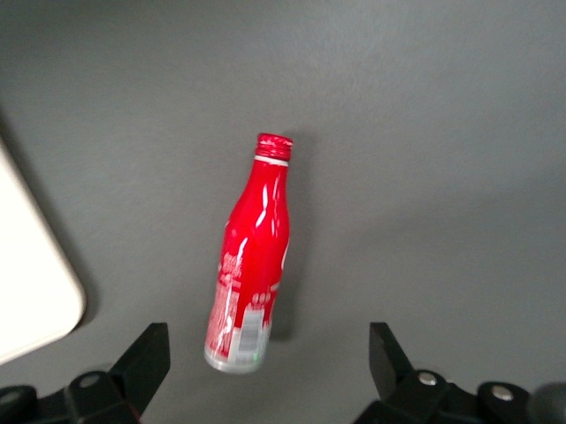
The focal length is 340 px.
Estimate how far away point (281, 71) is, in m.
0.269
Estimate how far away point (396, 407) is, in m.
0.079
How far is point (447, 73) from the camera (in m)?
0.266
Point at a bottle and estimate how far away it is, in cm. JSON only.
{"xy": [252, 265], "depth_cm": 23.2}
